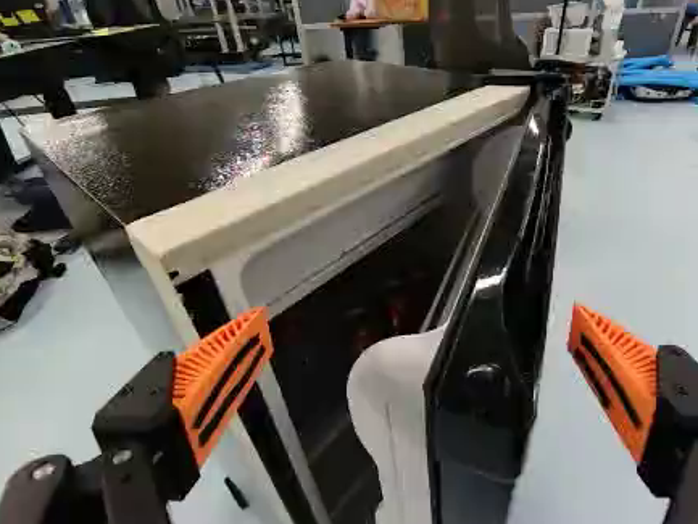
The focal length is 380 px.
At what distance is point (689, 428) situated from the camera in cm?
9.7

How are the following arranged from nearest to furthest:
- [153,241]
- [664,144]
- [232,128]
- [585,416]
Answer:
[153,241] < [232,128] < [585,416] < [664,144]

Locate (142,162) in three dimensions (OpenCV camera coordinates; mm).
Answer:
(-162, -81, 335)

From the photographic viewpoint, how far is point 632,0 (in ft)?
9.051

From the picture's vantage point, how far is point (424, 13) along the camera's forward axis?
2.482m

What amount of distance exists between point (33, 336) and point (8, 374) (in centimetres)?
17.1

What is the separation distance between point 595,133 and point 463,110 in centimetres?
262.4

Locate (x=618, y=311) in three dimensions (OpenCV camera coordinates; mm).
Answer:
(863, 166, 1123)

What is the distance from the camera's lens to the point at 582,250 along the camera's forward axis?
1.386 meters

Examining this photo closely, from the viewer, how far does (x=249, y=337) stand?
0.176 m

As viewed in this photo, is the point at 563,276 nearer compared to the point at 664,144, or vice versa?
the point at 563,276

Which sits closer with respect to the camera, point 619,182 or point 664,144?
point 619,182

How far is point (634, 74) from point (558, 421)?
11.004 ft

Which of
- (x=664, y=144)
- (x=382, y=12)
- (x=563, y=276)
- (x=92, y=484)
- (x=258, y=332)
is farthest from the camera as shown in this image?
(x=382, y=12)

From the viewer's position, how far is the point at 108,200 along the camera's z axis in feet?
0.923

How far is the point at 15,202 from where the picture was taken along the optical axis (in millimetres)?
2740

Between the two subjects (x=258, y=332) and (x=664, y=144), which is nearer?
(x=258, y=332)

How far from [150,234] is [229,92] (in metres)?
0.336

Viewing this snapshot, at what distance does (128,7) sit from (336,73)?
2313 mm

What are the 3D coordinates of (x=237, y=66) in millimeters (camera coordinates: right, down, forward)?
(-1483, -2651, 5358)

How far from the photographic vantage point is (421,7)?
8.078 feet

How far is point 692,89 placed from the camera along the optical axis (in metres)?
2.619

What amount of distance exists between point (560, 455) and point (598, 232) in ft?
3.341
